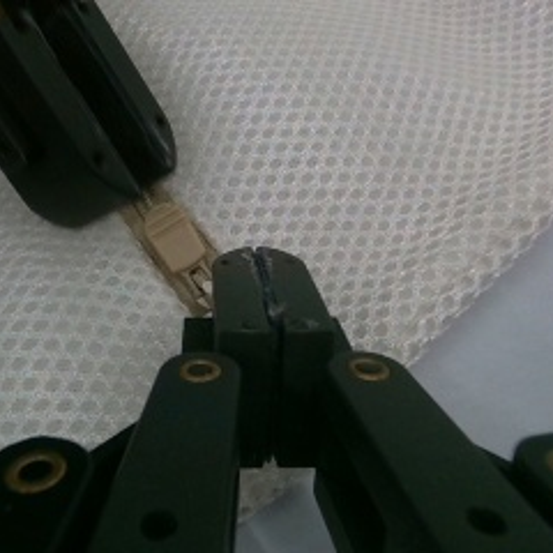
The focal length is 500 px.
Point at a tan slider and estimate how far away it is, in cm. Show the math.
Location: (171, 247)
Edge pixels: (158, 266), (203, 233)
Size in the image = sqrt((203 - 158)^2 + (266 - 233)^2) = 56 px
Real size: about 1.1 cm
Distance from the camera = focal length * real size / size in the image = 500 * 1.1 / 56 = 9.8 cm
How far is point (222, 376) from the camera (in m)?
0.068
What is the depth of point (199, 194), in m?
0.113
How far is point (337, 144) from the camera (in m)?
0.115
